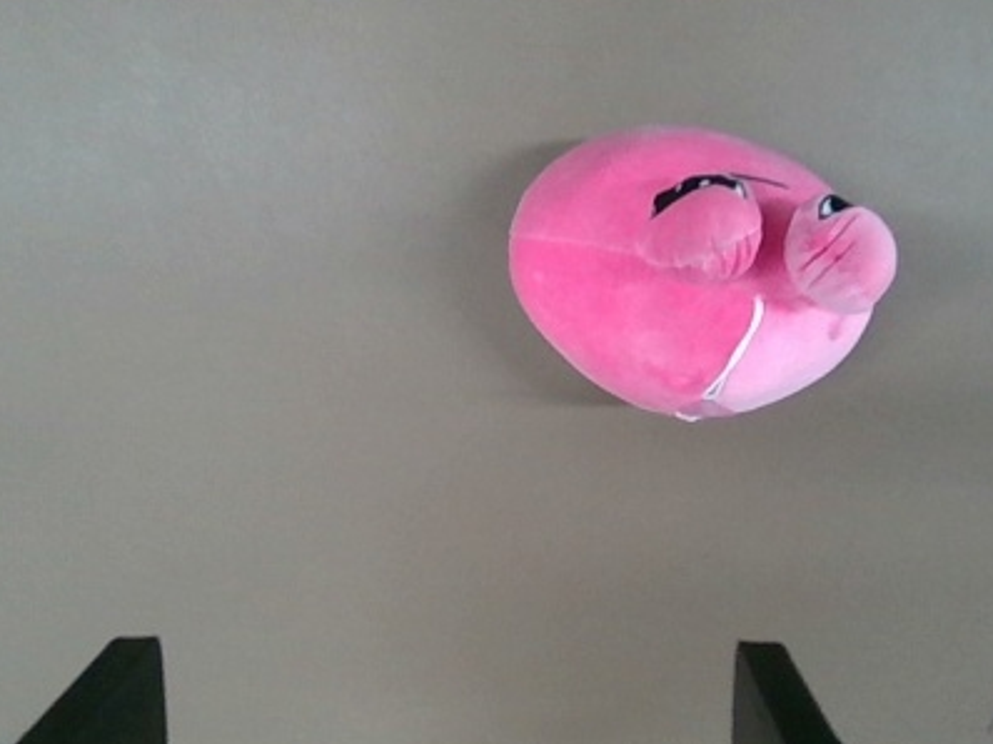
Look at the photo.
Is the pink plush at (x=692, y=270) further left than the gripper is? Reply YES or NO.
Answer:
NO
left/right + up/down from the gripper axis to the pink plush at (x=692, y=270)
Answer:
85 mm right; 67 mm up
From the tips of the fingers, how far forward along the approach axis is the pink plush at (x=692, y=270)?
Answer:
Approx. 241 mm
